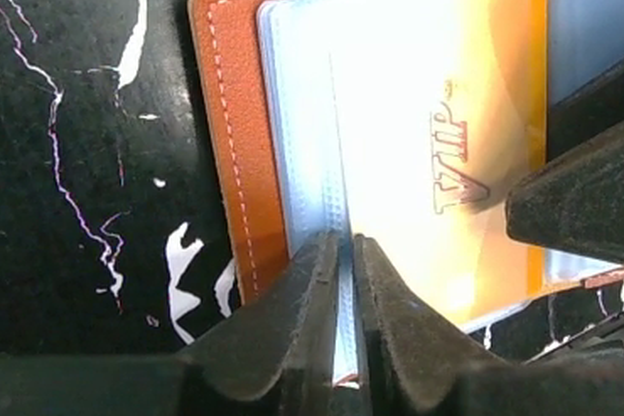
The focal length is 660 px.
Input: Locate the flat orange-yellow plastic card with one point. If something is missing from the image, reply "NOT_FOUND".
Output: (473, 165)
